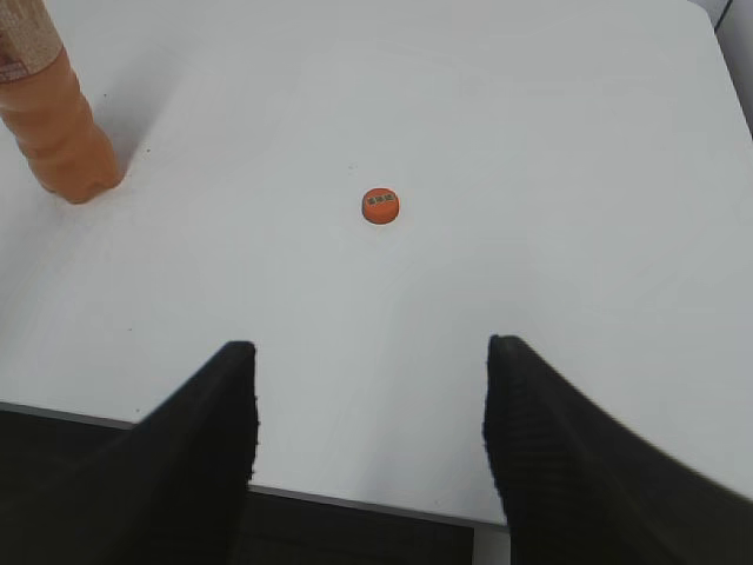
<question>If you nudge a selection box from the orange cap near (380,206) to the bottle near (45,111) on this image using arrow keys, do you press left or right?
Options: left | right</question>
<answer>left</answer>
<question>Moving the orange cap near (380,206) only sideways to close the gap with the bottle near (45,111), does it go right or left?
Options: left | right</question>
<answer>left</answer>
